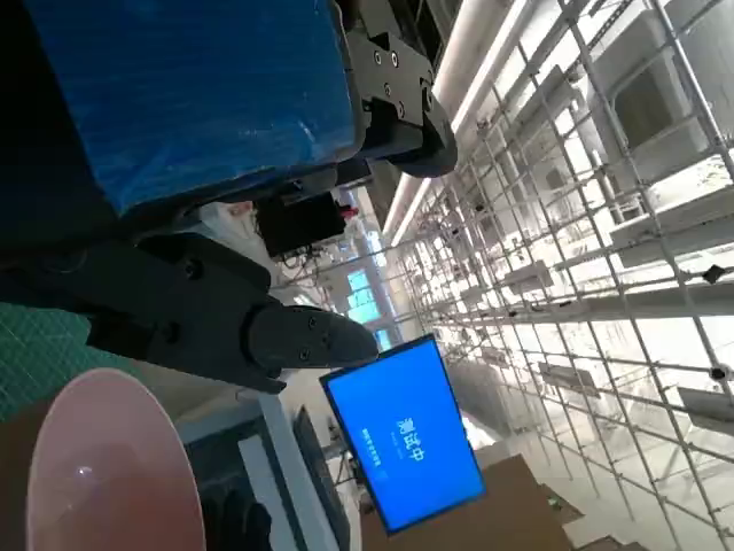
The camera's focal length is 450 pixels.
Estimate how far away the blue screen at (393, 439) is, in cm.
124.4
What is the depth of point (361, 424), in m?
1.214
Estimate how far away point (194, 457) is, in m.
1.118
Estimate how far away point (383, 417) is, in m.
1.223
